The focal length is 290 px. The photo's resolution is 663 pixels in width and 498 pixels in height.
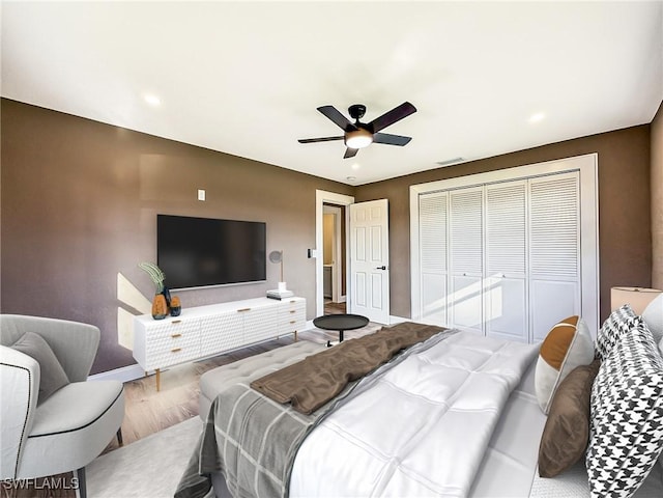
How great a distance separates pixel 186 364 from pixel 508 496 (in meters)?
3.28

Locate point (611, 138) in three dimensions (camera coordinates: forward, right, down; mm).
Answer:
(3062, 2978, -1173)

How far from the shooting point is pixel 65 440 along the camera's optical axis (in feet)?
4.57

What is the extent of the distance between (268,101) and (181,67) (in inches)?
25.9

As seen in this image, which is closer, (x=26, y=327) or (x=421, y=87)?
(x=26, y=327)

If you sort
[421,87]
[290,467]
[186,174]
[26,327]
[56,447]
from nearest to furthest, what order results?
[290,467] → [56,447] → [26,327] → [421,87] → [186,174]

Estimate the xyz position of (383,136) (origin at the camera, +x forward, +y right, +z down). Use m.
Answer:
(2.45, 0.45, -0.96)

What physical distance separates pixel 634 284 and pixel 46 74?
5460 millimetres

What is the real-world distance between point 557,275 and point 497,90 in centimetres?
236

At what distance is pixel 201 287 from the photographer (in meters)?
3.44

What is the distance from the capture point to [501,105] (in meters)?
2.50

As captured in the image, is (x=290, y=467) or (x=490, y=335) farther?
(x=490, y=335)

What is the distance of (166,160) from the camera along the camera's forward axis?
3.21m

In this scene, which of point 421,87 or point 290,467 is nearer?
point 290,467

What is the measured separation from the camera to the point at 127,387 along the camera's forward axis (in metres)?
2.74

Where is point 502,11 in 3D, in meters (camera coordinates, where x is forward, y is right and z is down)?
(1.53, 0.91, -1.25)

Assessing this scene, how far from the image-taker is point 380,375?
153 centimetres

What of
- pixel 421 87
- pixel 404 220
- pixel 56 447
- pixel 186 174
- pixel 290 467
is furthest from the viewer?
pixel 404 220

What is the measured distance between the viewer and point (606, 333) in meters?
1.42

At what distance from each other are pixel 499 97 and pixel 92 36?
2.86 meters

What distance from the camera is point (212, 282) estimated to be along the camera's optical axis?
3.50 meters

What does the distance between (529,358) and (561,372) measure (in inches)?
22.1

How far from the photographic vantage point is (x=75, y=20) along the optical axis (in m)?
1.57
